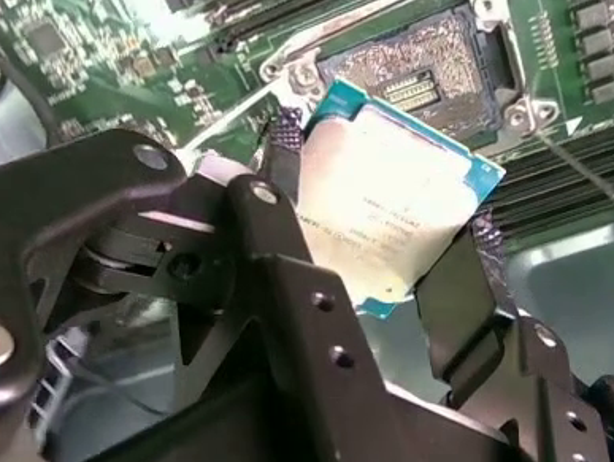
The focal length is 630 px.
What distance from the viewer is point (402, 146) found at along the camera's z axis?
138 millimetres

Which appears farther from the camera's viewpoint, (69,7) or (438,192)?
(69,7)

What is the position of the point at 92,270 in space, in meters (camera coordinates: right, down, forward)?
(-0.033, 0.006, 0.099)

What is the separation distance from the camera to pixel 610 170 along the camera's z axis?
0.845 feet

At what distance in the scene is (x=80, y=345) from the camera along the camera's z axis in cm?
33.4

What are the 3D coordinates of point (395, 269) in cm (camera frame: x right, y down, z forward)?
(2.2, 0.9, 15.5)

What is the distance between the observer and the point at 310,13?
23.0 centimetres

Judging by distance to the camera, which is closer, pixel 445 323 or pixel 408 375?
pixel 445 323

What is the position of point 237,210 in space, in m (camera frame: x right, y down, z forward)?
(-0.011, -0.003, 0.104)

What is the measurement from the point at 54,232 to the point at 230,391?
3.0cm

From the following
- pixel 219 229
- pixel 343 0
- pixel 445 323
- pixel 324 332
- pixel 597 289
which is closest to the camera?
pixel 324 332

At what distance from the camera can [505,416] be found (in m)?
0.099

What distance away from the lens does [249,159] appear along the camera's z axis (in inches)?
10.51

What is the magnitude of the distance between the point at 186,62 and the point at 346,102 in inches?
5.00

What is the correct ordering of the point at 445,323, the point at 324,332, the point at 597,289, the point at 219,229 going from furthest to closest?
the point at 597,289 > the point at 445,323 > the point at 219,229 > the point at 324,332

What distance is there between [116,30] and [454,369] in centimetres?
18.1

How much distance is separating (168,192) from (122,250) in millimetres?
12

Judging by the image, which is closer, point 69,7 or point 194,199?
point 194,199

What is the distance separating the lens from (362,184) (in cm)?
14.3

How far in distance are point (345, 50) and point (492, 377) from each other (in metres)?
0.154

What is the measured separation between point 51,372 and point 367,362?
0.271 m

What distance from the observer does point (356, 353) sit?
79 millimetres

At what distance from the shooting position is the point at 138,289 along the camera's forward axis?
0.340 feet
